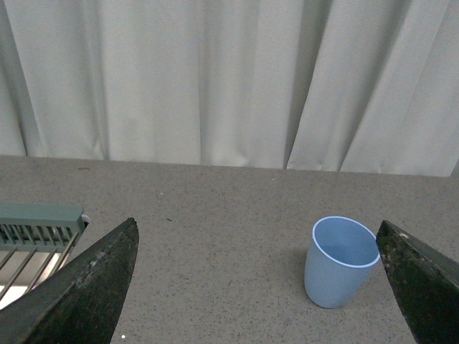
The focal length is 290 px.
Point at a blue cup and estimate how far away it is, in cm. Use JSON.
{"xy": [339, 269], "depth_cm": 32.0}
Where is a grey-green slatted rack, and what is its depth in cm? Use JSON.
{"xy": [40, 226], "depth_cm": 47.1}
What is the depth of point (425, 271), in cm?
7.8
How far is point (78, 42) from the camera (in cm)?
52.8
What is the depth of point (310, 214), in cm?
53.8
